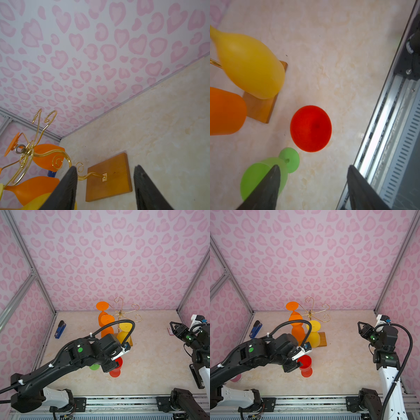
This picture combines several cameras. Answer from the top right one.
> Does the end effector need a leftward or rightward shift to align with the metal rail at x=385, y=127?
It's right for the metal rail at x=385, y=127.
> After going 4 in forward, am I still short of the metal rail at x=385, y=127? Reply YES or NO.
YES.
